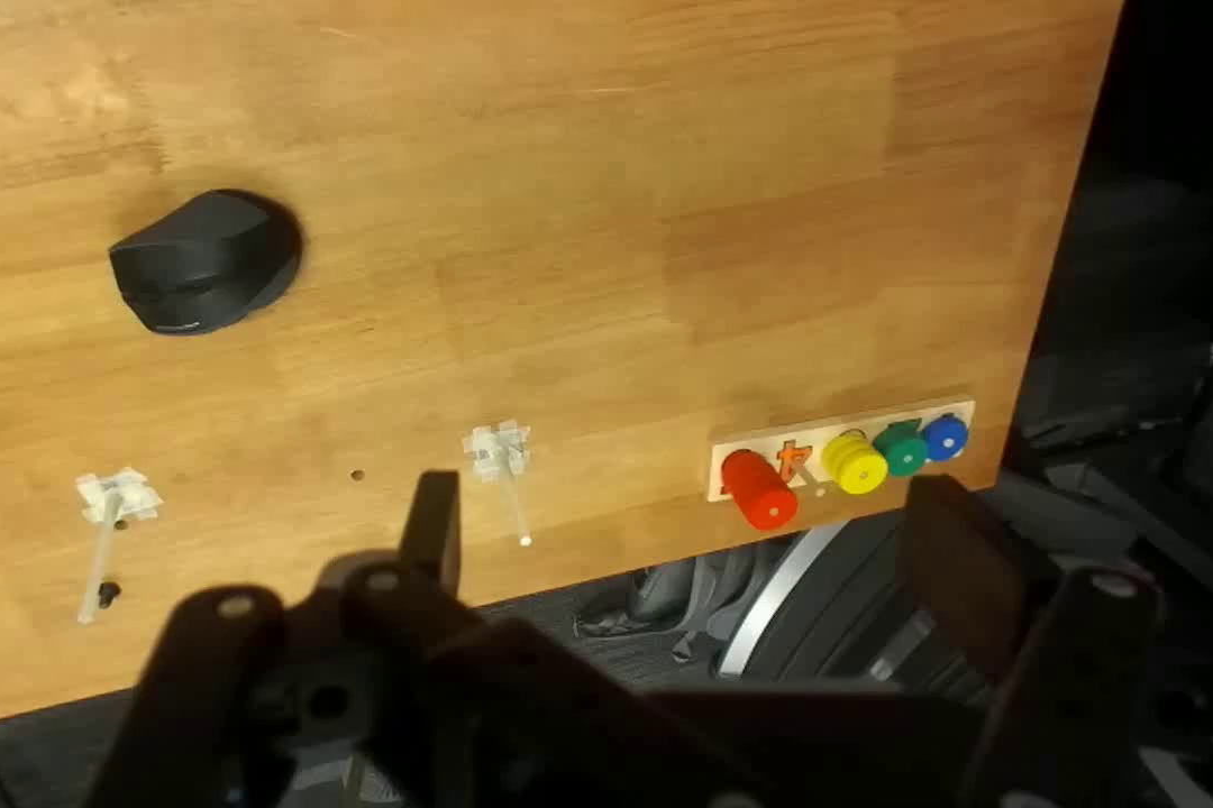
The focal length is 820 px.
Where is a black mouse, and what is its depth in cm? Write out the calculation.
Pixel: (206, 265)
Endpoints: (129, 307), (293, 216)
Span in pixels = √((293 - 129)² + (307 - 216)²) = 188 px
True span ≈ 10.2 cm
Distance from the camera = focal length · true span / span in pixels = 820 · 10.2 / 188 = 44.5 cm
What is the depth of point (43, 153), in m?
0.425
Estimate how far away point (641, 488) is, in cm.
62.7
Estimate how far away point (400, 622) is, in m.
0.106
